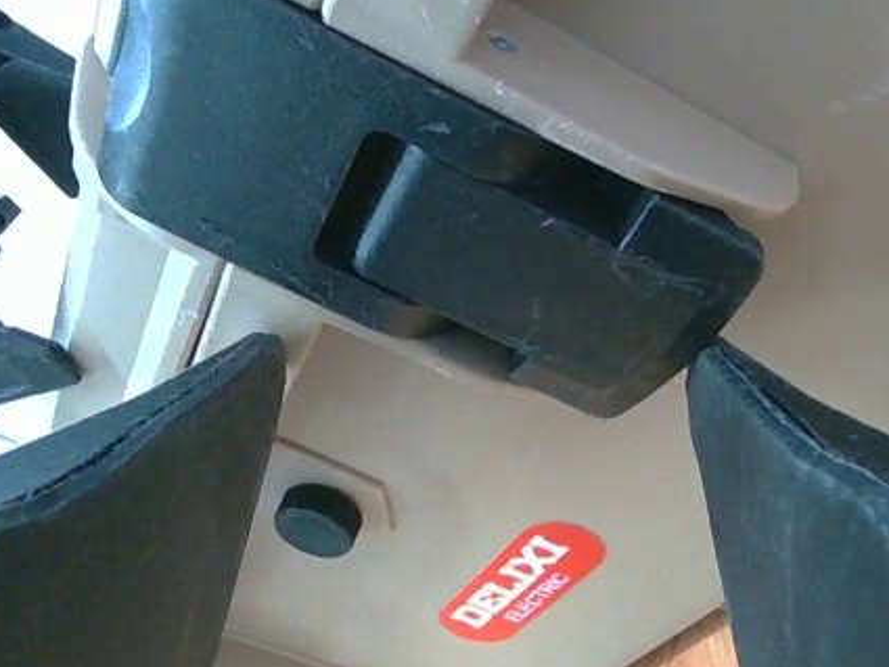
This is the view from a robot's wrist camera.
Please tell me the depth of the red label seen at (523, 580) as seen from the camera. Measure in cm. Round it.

Maybe 24 centimeters.

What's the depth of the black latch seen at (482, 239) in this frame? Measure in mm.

I'd estimate 119 millimeters.

